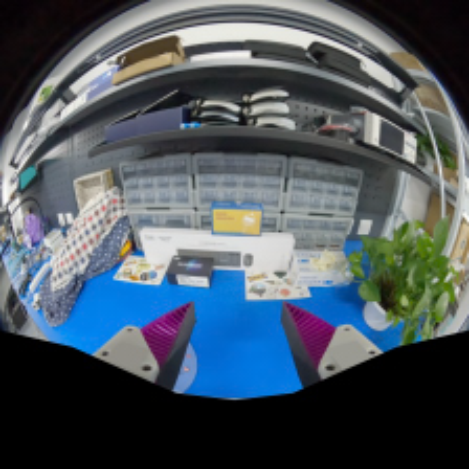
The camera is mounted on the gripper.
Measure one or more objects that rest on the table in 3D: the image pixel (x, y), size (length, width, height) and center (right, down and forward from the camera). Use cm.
- small black box: [185, 271]; [14.1, 8.9, 5.5]; [-14.0, 12.8, 58.1] cm

